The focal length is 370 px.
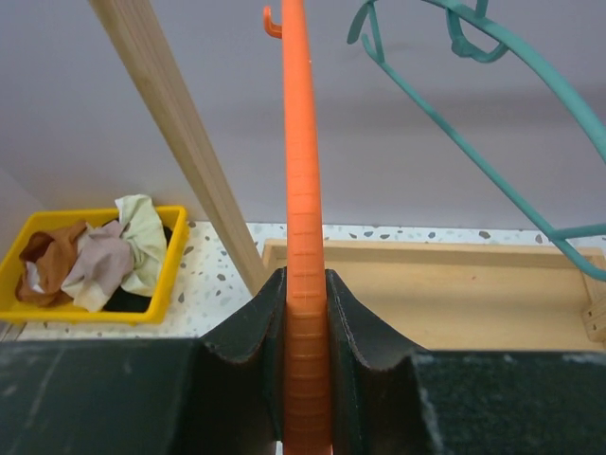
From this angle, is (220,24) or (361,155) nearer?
(220,24)

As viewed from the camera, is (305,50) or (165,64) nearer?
(305,50)

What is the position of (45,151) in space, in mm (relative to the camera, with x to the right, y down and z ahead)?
(-509, -157, 708)

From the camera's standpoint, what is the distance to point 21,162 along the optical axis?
74.6 centimetres

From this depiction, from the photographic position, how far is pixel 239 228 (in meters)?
0.480

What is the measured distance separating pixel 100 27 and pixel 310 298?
0.550 metres

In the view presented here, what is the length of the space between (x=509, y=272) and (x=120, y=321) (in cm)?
69.8

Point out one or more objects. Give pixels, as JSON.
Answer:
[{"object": "flat orange hanger", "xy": [301, 181]}, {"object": "teal hanger", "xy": [492, 115]}]

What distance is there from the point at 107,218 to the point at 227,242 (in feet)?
1.579

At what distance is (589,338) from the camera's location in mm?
571

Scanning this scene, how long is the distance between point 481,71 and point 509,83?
4.3 cm

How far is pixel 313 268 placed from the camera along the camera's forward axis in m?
0.109

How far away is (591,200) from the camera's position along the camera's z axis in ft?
2.030

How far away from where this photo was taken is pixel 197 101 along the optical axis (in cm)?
56.5

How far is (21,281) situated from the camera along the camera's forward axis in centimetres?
76.8

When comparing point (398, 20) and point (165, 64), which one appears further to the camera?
point (398, 20)

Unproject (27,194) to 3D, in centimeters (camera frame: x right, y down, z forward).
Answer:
(-63.5, -8.6, 82.7)

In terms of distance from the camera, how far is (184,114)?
0.332 metres
